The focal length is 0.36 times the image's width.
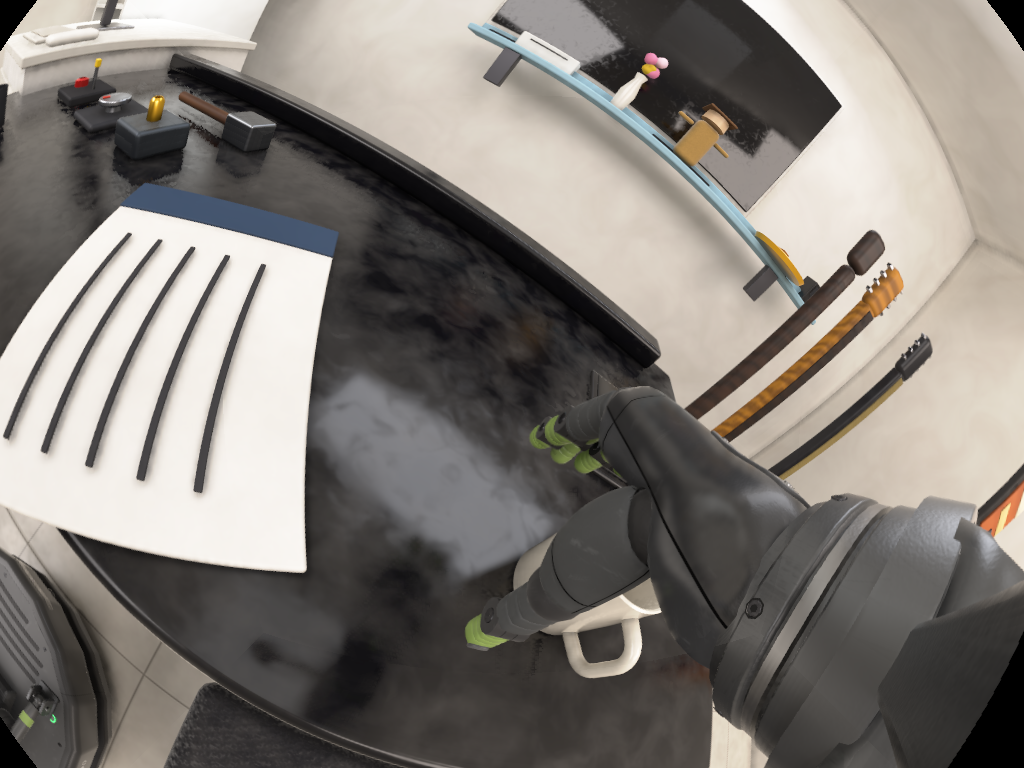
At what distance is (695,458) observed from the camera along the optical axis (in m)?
0.085

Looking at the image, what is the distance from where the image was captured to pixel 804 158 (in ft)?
4.198

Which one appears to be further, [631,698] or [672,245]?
[672,245]

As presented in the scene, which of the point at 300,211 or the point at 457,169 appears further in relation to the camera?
the point at 457,169

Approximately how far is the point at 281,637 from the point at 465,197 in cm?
67.6

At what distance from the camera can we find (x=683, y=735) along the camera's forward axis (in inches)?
8.39

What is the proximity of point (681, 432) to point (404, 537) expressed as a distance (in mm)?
203

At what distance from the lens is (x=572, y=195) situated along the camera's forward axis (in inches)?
69.34

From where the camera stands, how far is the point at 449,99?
155.6 centimetres

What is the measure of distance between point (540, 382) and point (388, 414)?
0.215 meters

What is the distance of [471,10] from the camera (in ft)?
3.998

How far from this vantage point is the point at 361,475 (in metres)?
0.242

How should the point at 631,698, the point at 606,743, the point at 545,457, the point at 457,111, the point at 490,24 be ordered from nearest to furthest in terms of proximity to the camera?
the point at 606,743 → the point at 631,698 → the point at 545,457 → the point at 490,24 → the point at 457,111

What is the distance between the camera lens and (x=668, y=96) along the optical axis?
4.117ft

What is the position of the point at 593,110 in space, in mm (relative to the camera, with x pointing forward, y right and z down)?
(1472, 412, -1383)

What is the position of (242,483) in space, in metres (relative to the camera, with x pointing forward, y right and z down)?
(0.177, -0.164, 0.061)

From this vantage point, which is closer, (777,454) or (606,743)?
(606,743)

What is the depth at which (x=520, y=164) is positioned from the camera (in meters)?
1.717

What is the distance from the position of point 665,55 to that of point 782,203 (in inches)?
39.47

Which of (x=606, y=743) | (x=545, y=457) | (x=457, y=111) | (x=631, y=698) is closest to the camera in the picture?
(x=606, y=743)

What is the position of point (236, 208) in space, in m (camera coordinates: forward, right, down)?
(0.304, -0.315, -0.201)

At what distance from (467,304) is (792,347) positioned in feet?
7.789

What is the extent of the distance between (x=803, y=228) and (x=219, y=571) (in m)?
2.480
